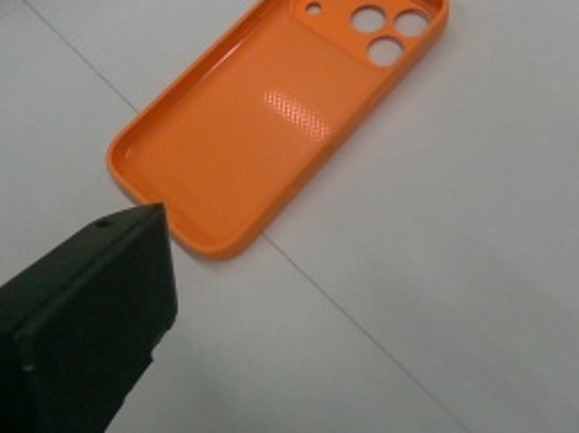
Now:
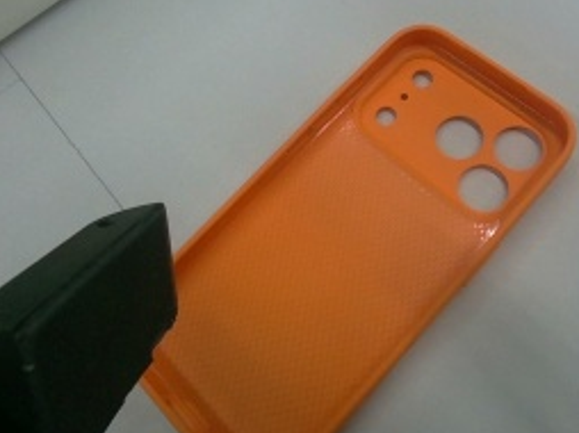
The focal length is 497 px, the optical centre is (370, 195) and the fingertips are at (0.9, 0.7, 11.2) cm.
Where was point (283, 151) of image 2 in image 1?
[234, 31]
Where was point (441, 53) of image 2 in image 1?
out of view
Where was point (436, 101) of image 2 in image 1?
out of view
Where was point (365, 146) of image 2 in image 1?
[297, 28]
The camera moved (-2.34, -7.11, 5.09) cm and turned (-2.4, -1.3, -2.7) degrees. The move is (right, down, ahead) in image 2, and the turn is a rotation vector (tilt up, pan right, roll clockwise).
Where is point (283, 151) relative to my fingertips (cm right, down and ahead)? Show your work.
Same point in image 1: (234, 31)
Lens distortion: small
Corrected for the turn = (234, 31) rotated by (2.4, 1.3, 2.7) degrees = (253, 3)
Disparity in y = 3 - 151 = -148 px
Pixels from centre = 3 - 195 = -192 px
Depth = (focal length * move down - pixels from centre * move ahead) / disparity = (497 * (-7.11) - (-192) * 5.09) / (-148) = (-3533.67 - (-977.28)) / (-148) = -2556.39 / (-148) = 17.3 cm
Right of the camera = (x - centre x) * depth / focal length = (283 - 370) * 17.3 / 497 = -3.0 cm
Down from the camera = (y - centre y) * depth / focal length = (151 - 195) * 17.3 / 497 = -1.5 cm
Offset = (right, down, depth) - fingertips = (-3.0, -1.5, 17.3) - (0.9, 0.7, 11.2) = (-3.9, -2.2, 6.1) cm
If I closed now, would that point be between the fingertips? no
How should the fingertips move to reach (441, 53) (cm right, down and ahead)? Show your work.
Same point in image 1: out of view, so can't triangulate
Depth by eye: about 18.7 cm
Right of the camera = (x - centre x) * depth / focal length = (441 - 370) * 18.7 / 497 = 2.7 cm
Down from the camera = (y - centre y) * depth / focal length = (53 - 195) * 18.7 / 497 = -5.3 cm
Offset = (right, down, depth) - fingertips = (2.7, -5.3, 18.7) - (0.9, 0.7, 11.2) = (1.8, -6.0, 7.5) cm
If I closed now, would that point be between the fingertips? no
